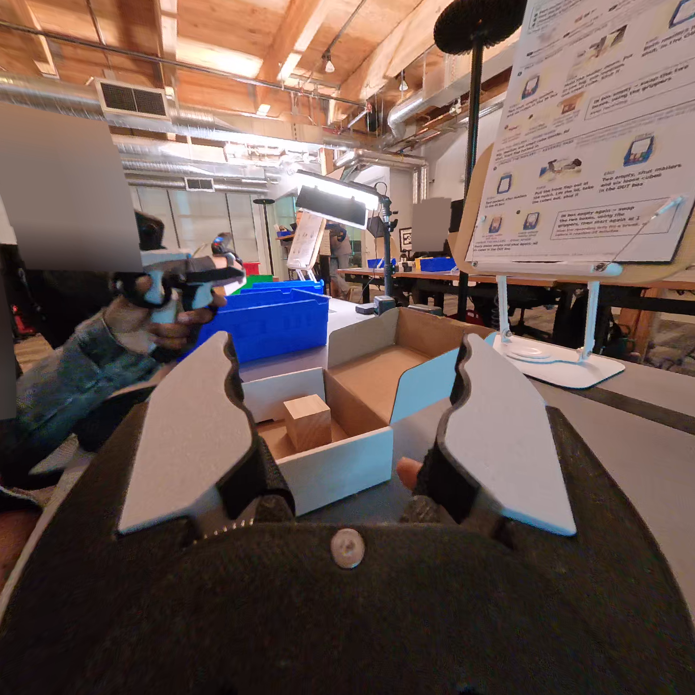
> How far is it from the mailer box at 338,466 over to the grey tabletop at 620,470? Answer in m. Digits only.
0.250
> Can you tell if the surface at 679,200 is more than 0.1 meters away from the camera?
Yes.
> How far does the grey tabletop at 620,470 lie from the point of view of this shot? Answer in m. Digits only.
0.257
> quick q: the surface at 318,64 under 10 meters from the cam?
Yes.
> At what distance from the camera does the surface at 312,71 appear? Answer in m. Digits only.
4.085
> From the camera, how far is the mailer box at 338,466? Answer in m. Digits only.
0.225
> Is the surface at 256,120 out past 8.2 meters from the camera?
No.
> Camera distance of the surface at 577,230? Answer in m. Digits only.
0.408
